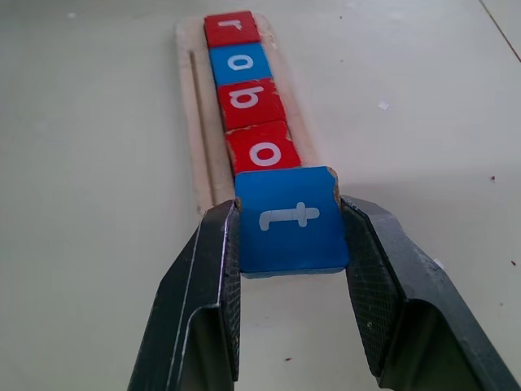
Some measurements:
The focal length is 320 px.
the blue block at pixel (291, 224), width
3 centimeters or so.
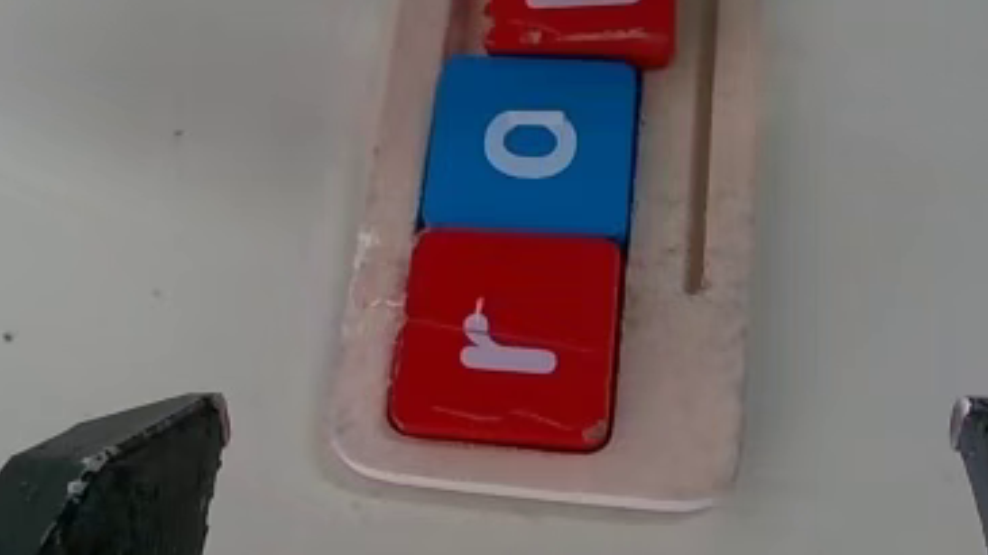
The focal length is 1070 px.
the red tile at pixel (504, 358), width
3 centimeters or so.
